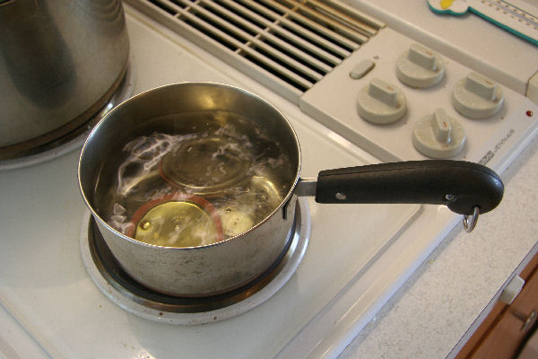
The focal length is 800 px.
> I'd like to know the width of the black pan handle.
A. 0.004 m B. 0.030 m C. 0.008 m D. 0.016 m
B.
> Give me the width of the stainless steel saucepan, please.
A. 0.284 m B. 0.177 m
B.
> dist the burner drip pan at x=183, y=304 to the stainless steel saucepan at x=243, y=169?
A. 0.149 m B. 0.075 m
A.
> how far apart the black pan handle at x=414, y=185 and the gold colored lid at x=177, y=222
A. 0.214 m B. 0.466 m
A.
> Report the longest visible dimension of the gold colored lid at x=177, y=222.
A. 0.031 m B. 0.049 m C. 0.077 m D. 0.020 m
C.
